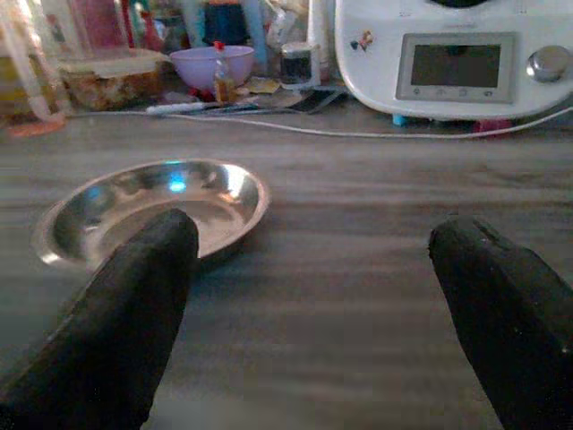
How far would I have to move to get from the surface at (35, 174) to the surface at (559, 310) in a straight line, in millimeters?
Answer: I'd say 407 millimeters.
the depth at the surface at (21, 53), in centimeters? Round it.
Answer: It's roughly 43 centimeters from the lens.
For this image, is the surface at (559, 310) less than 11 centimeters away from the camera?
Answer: yep
